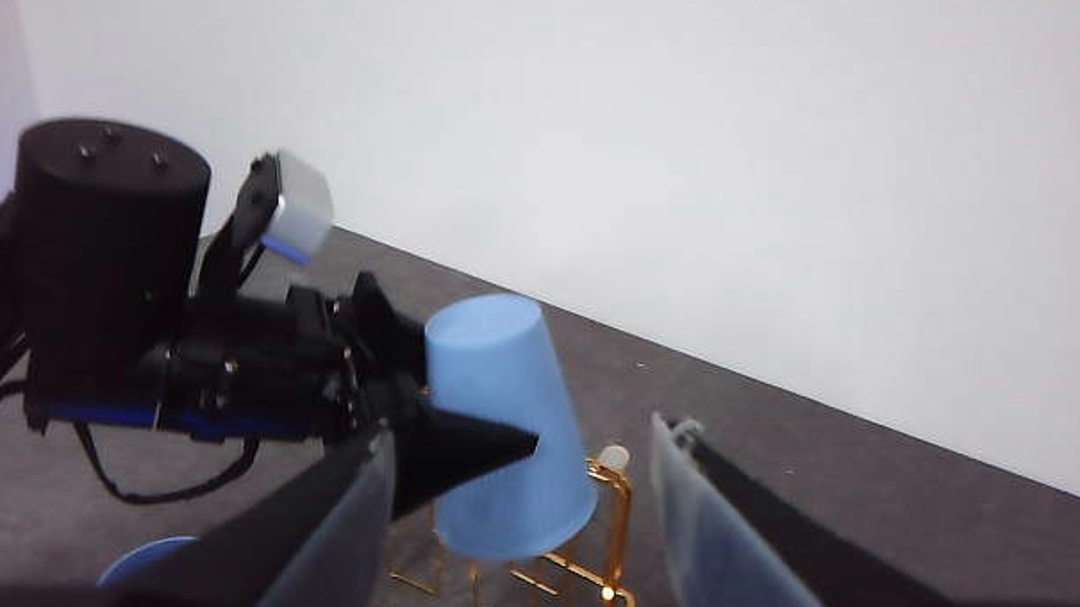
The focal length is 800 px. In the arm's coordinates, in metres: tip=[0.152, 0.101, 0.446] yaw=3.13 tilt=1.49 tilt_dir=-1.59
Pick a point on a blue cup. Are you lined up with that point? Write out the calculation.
Blue cup: at (491, 356)
Spot straight below the gripper: below the image
Offset right in the image ≈ -0.011 m
Offset up in the image ≈ 0.186 m
Image right, in the arm's axes = (cos(yaw), sin(yaw)) = (cos(3.13), sin(3.13)) = (-1.000, 0.012)
Image up, in the arm's axes = (-sin(yaw), cos(yaw)) = (-0.012, -1.000)
Move = offset right × image right + offset up × image up = -0.011 × (-1.000, 0.012) + 0.186 × (-0.012, -1.000) = (0.009, -0.186) m
New position = tip + move = (0.152, 0.101) + (0.009, -0.186) = (0.161, -0.085) m
Distance to move = √(0.009² + (-0.186)²) = 0.186 m
Lined up (within 0.02 m)? 0.186 ≥ 0.02, so no
